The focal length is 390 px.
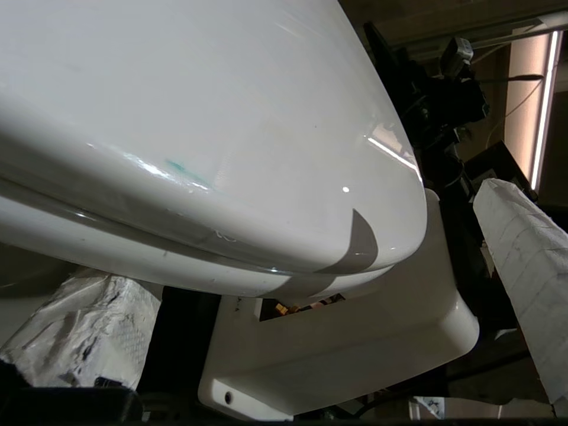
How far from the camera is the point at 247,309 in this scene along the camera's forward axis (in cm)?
37.4

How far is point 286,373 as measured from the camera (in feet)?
1.082

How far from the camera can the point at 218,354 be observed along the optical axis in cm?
36.2

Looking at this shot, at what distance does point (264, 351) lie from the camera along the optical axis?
1.096ft

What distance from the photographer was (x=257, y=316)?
1.184 ft

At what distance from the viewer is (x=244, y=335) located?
0.357 m

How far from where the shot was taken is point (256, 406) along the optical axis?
37.6cm

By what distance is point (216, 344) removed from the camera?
1.213 feet

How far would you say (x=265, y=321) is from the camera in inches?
13.80
